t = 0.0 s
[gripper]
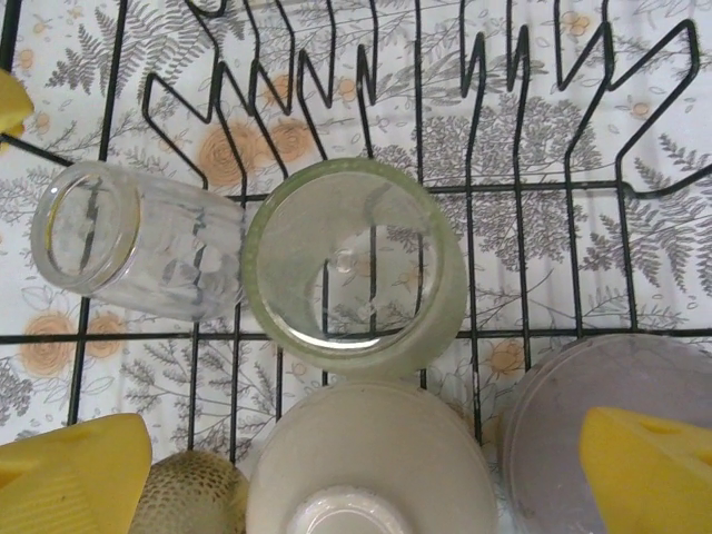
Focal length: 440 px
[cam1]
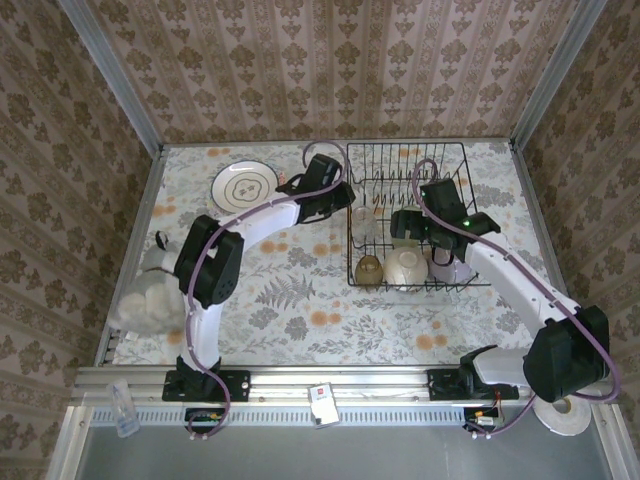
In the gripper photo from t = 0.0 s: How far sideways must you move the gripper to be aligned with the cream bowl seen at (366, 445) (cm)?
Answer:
0.2 centimeters right
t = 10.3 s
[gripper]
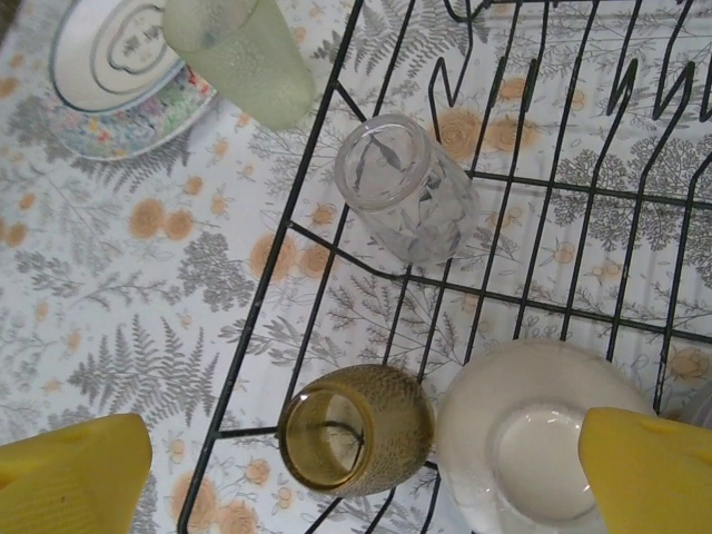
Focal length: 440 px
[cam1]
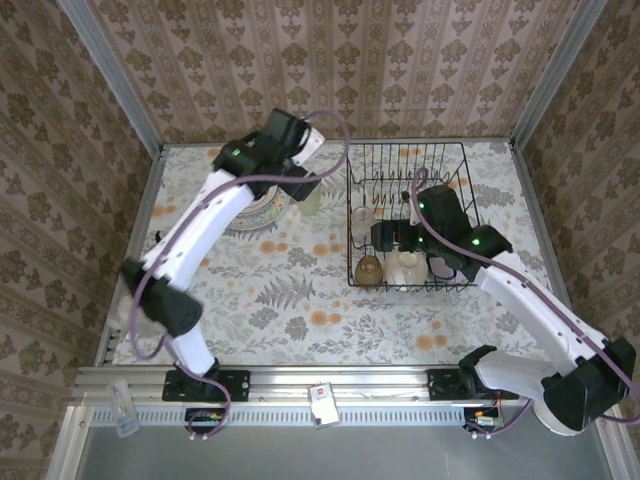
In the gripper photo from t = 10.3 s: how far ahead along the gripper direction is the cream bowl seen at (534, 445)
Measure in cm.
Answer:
6.5 centimeters
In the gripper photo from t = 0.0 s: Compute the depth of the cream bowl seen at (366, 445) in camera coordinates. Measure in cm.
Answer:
15.9 centimeters
